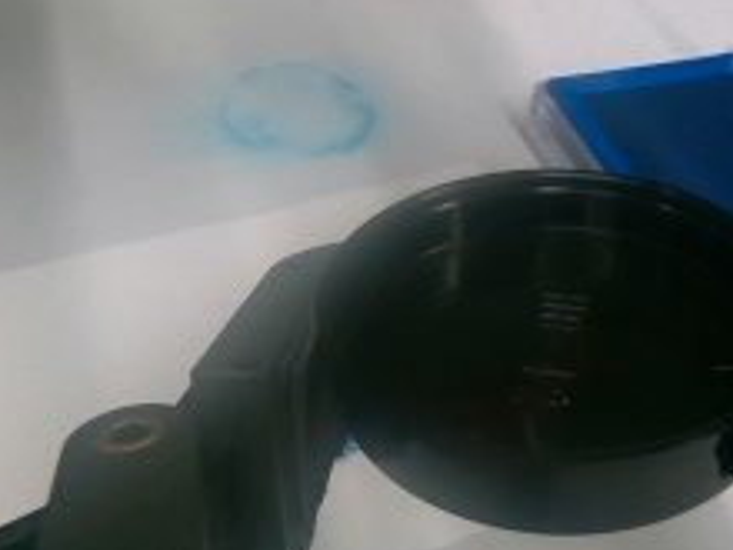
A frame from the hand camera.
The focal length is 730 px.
Question: Give the pixel coordinates of the round black cap. If something is missing from the image, reply None.
Answer: (x=561, y=358)

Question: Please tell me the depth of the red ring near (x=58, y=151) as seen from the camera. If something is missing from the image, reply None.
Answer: None

Question: dist the spot at pixel (x=434, y=541) to the spot at pixel (x=268, y=148)?
Answer: 0.128 m

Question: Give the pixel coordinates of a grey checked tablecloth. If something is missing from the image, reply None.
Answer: None

